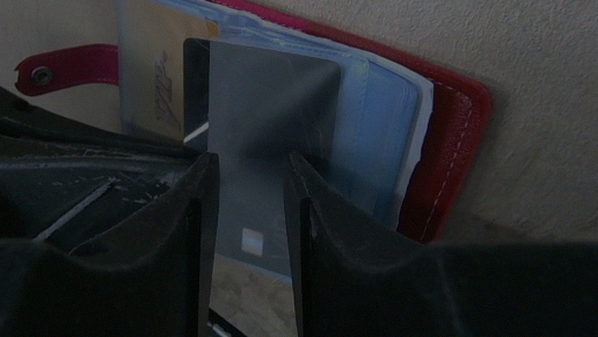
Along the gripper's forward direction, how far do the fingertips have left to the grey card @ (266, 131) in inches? 0.4
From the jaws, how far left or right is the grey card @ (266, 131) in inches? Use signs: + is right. 0.2
